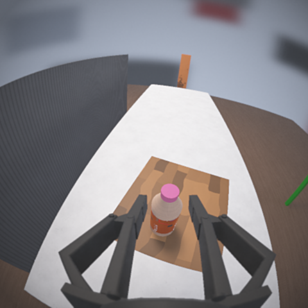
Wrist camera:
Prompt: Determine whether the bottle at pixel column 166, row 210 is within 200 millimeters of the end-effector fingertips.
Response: Yes

